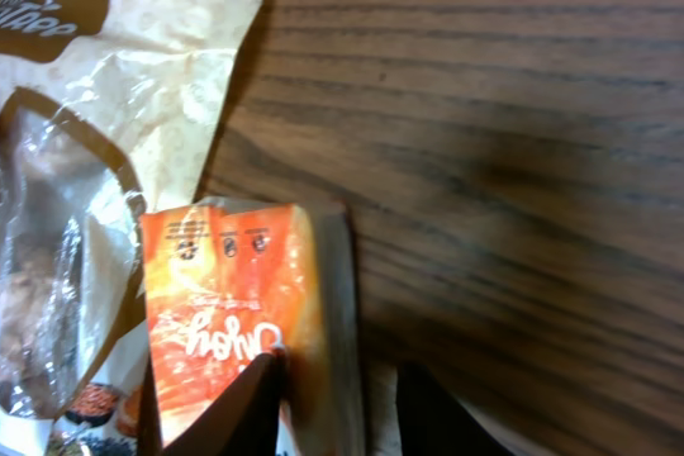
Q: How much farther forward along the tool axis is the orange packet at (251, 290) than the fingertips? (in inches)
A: About 0.3 in.
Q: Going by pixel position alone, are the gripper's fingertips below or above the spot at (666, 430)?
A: Above.
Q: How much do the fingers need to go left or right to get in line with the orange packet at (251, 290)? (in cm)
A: 2.1 cm left.
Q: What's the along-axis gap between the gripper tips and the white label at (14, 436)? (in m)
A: About 0.013 m.
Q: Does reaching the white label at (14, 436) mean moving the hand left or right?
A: Left.
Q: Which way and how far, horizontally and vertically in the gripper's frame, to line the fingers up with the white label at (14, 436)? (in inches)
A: 3.9 in left and 1.5 in down.
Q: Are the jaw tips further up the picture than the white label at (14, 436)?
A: Yes.
